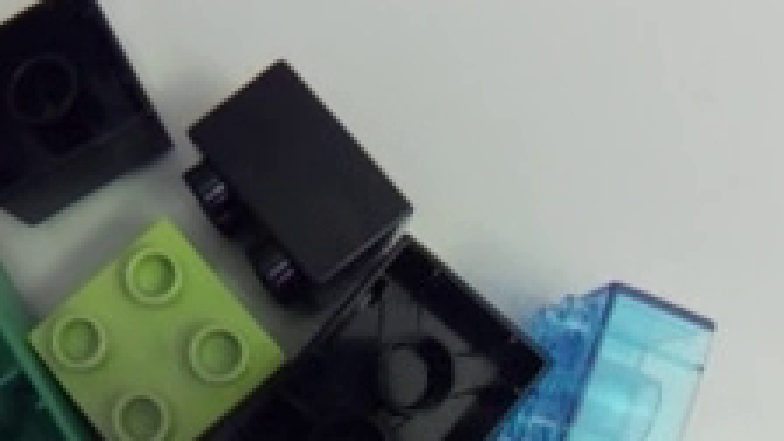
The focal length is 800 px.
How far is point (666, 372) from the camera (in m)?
0.110
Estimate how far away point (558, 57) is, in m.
0.149
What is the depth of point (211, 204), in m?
0.122
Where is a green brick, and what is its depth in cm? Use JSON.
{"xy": [155, 348], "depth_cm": 12.5}
